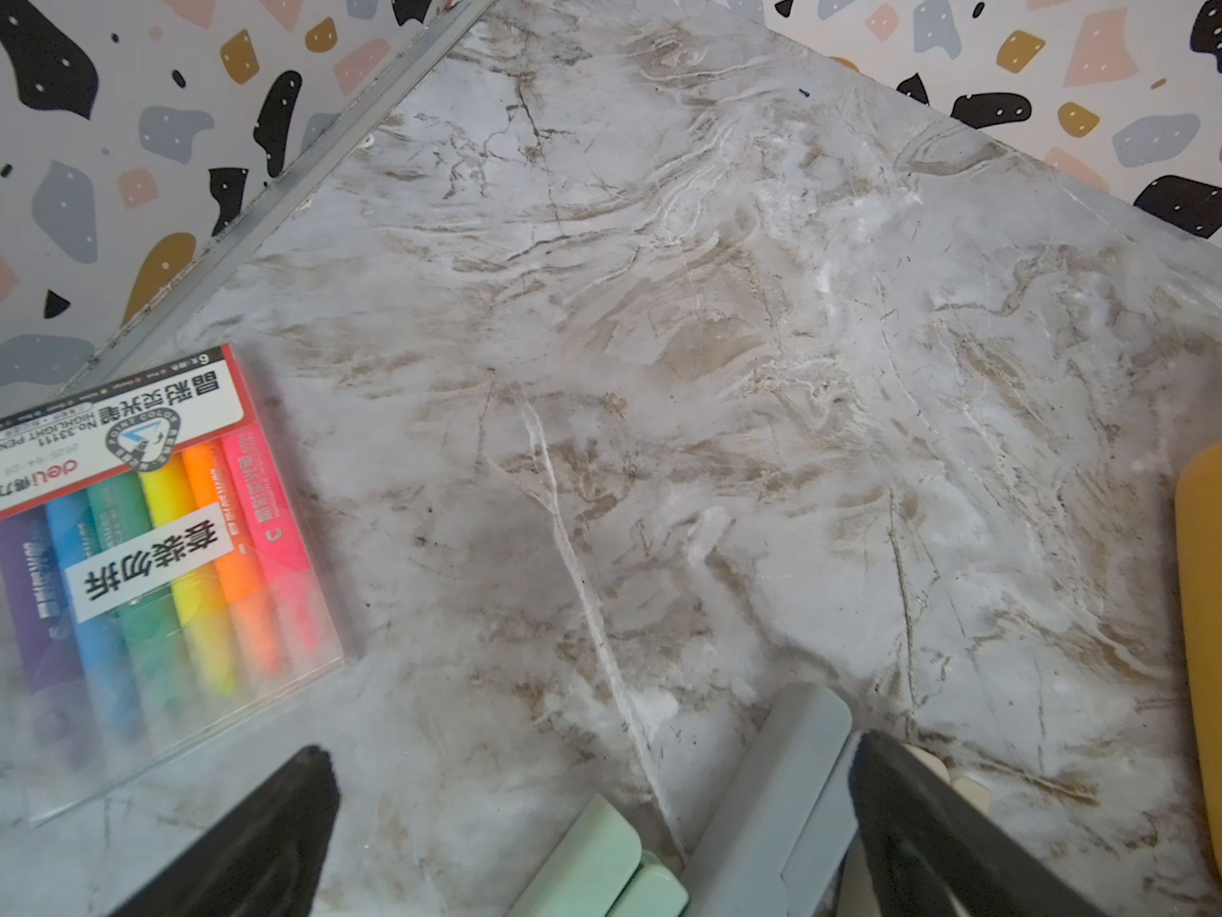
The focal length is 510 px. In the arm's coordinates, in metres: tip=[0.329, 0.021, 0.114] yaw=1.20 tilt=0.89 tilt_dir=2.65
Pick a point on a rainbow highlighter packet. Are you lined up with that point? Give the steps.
Rainbow highlighter packet: at (166, 616)
Spot straight below the gripper: (541, 743)
Offset right in the image ≈ -0.132 m
Offset up in the image ≈ 0.039 m
Image right, in the arm's axes = (cos(yaw), sin(yaw)) = (cos(1.20), sin(1.20)) = (0.362, 0.932)
Image up, in the arm's axes = (-sin(yaw), cos(yaw)) = (-0.932, 0.362)
Move = offset right × image right + offset up × image up = -0.132 × (0.362, 0.932) + 0.039 × (-0.932, 0.362) = (-0.084, -0.109) m
Goal = tip + move = (0.329, 0.021) + (-0.084, -0.109) = (0.245, -0.088) m
Distance to move = √((-0.084)² + (-0.109)²) = 0.138 m
Lined up (within 0.02 m)? 0.138 ≥ 0.02, so no
